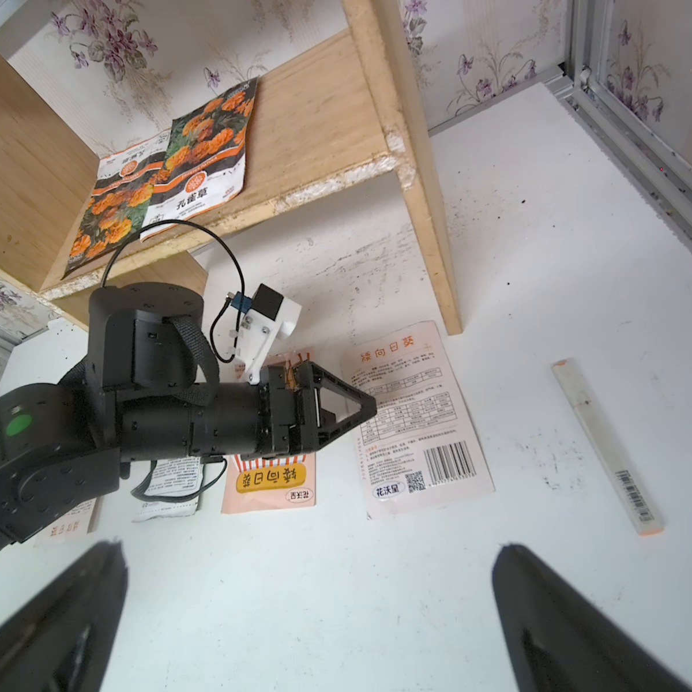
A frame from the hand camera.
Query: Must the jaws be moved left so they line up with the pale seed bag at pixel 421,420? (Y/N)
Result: N
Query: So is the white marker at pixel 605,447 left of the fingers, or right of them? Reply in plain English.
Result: The white marker at pixel 605,447 lies to the gripper's right.
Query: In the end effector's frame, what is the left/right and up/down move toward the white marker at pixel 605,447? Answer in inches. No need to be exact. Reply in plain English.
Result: To line the gripper up with the white marker at pixel 605,447 in its own frame, it should move 9 inches right and 4 inches down.
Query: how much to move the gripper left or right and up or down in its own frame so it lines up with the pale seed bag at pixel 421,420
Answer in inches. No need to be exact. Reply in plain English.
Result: The in-plane displacement from the gripper axis to the pale seed bag at pixel 421,420 amounts to 4 inches right and 6 inches down.
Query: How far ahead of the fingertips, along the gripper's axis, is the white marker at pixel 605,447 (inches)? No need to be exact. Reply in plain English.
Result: The fingertips would draw level with the white marker at pixel 605,447 after a forward move of 7 inches.
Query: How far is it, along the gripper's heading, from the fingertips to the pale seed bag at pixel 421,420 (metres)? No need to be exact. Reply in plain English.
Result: Along where the gripper points, the separation between its tips and the pale seed bag at pixel 421,420 is 0.24 metres.
